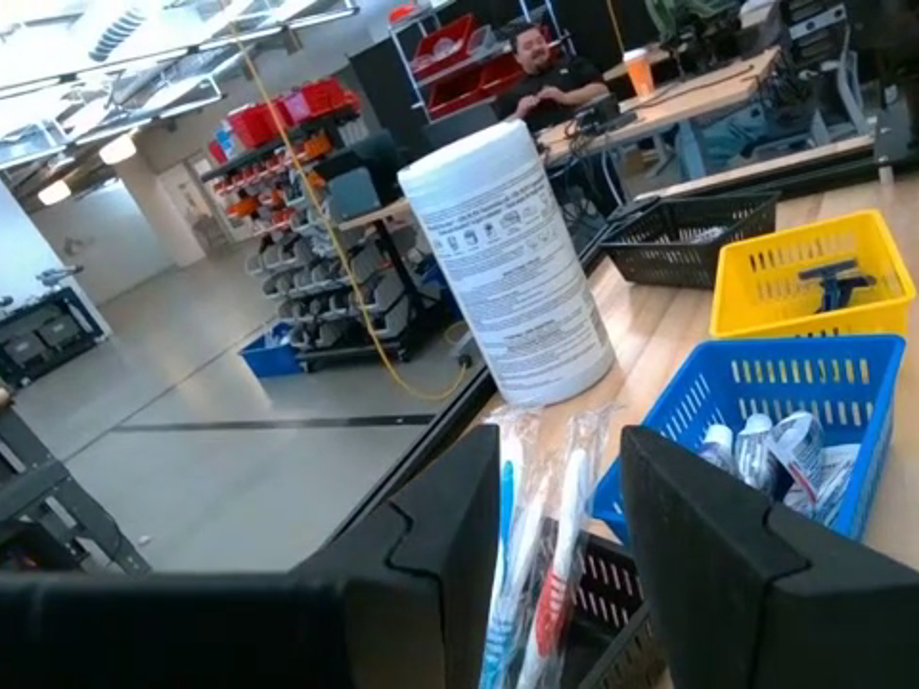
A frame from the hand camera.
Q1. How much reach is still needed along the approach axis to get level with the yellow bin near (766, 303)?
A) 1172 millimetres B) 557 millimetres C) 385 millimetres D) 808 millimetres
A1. C) 385 millimetres

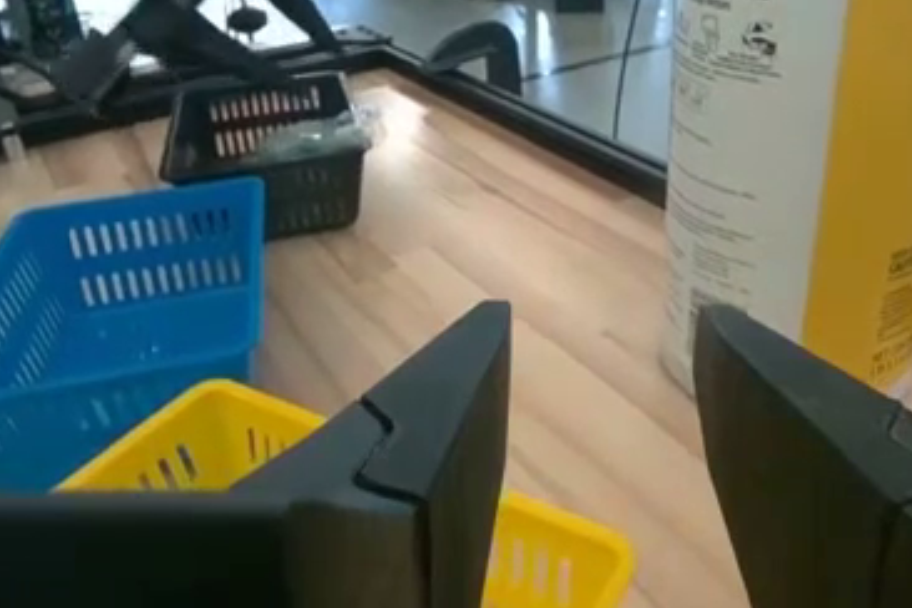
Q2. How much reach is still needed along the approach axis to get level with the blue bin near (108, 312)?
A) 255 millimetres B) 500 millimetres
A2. A) 255 millimetres

